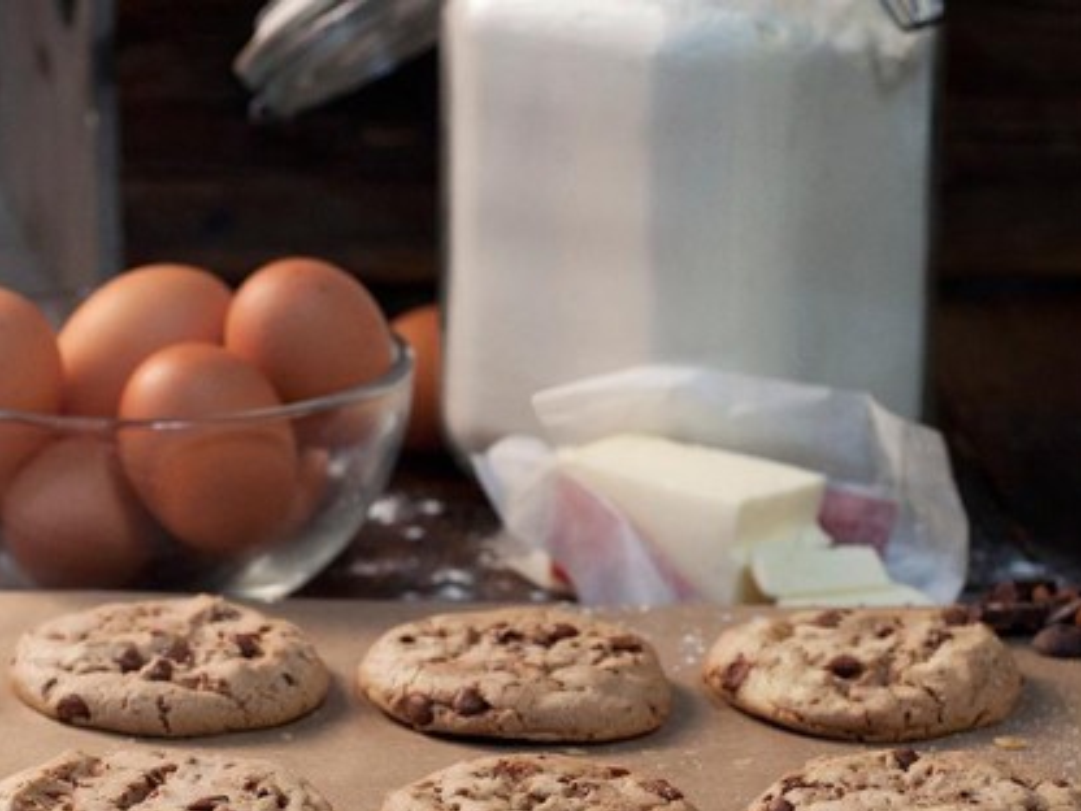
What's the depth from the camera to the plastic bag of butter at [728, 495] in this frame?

I'd say 115.6 centimetres.

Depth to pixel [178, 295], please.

117.2 centimetres, roughly.

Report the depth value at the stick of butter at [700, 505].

Close to 115.8 centimetres.

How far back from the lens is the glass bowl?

That's 113.9 centimetres.

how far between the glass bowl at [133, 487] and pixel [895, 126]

Around 25.5 centimetres, point to point.

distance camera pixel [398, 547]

Roughly 124.9 centimetres from the viewpoint.

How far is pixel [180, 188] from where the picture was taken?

It's about 145.5 centimetres away.

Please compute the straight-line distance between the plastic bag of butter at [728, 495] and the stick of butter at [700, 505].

~0.9 centimetres

